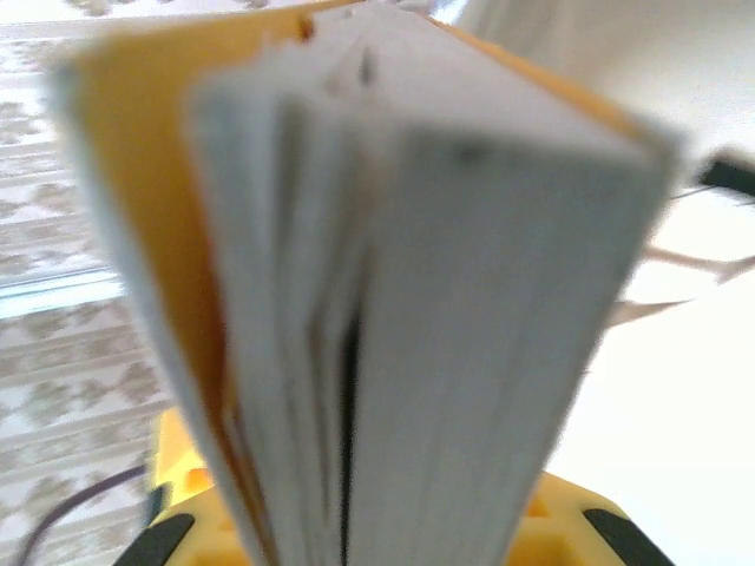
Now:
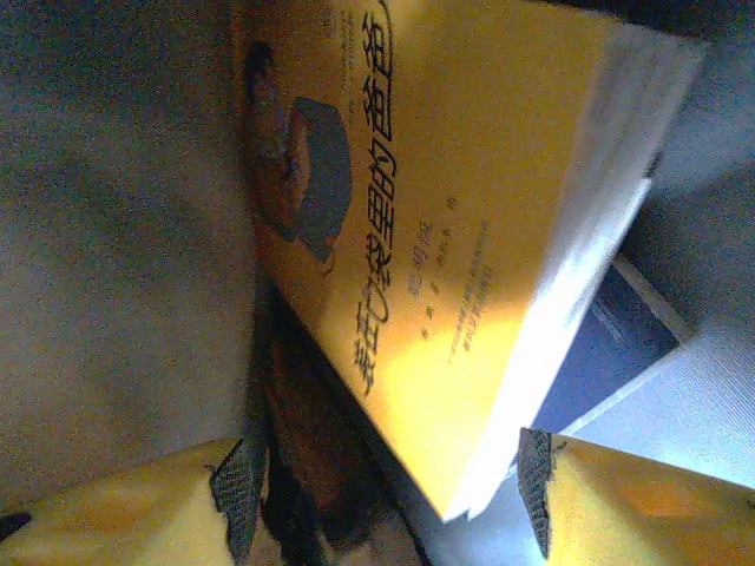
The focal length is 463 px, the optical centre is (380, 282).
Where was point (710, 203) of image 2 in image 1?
out of view
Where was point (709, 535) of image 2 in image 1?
on the gripper
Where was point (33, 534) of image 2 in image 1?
on the gripper
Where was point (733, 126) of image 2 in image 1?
out of view
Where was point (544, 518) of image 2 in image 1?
on the gripper
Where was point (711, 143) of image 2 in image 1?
out of view
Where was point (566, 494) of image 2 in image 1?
on the gripper
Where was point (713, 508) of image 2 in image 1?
on the gripper
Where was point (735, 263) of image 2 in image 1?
out of view
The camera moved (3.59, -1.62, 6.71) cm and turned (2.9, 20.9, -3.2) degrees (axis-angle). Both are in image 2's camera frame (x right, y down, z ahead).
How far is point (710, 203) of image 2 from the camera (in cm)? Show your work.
In image 1: out of view, so can't triangulate
Depth by eye ≈ 9.2 cm
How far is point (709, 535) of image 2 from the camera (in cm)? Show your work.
In image 1: it moves with the camera, so can't triangulate
Depth by eye ≈ 5.8 cm
